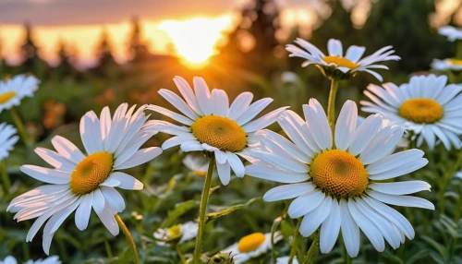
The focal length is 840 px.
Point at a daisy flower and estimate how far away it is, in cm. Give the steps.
Location: (340, 176)
Endpoints: (259, 132), (432, 208)
Apparent size = √((432 − 259)² + (208 − 132)²) = 189 px
True size ≈ 6.8 cm
Depth = focal length × true size / apparent size = 840 × 6.8 / 189 = 30.2 cm
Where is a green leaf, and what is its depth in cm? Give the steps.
Location: (230, 210)
Endpoints: (206, 219), (261, 198)
Apparent size = √((261 − 206)² + (219 − 198)²) = 59 px
True size ≈ 2.1 cm
Depth = focal length × true size / apparent size = 840 × 2.1 / 59 = 29.9 cm
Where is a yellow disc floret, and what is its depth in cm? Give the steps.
Location: (220, 133)
Endpoints: (192, 124), (246, 142)
Apparent size = √((246 − 192)² + (142 − 124)²) = 57 px
True size ≈ 2.1 cm
Depth = focal length × true size / apparent size = 840 × 2.1 / 57 = 30.9 cm
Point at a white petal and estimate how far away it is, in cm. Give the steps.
Location: (401, 200)
Endpoints: (367, 192), (433, 206)
Apparent size = √((433 − 367)² + (206 − 192)²) = 67 px
True size ≈ 2.4 cm
Depth = focal length × true size / apparent size = 840 × 2.4 / 67 = 30.1 cm
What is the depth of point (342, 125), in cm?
31.0
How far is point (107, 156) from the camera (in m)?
0.313
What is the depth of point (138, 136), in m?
0.303
